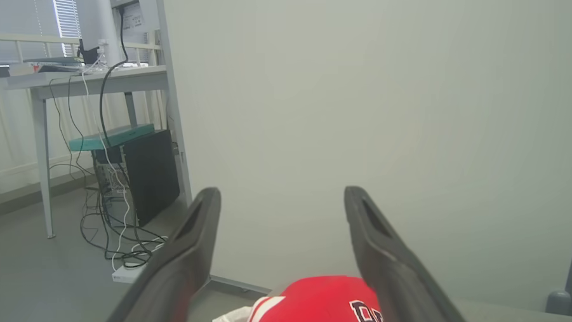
### how far away is point (x=451, y=74) from the camera in this shot
(Unit: cm)
The depth is 60.1 centimeters.

### How much distance separates the camera from point (x=2, y=161) in cm?
Looks like 175.4 centimeters.

### Estimate the true distance between point (x=28, y=311) and point (x=10, y=177). (Unit: cm)
120.1 centimeters or so.

### Ranking point (x=28, y=311) and point (x=10, y=177) by distance from the camera, which comes out farther?
I think point (x=10, y=177).

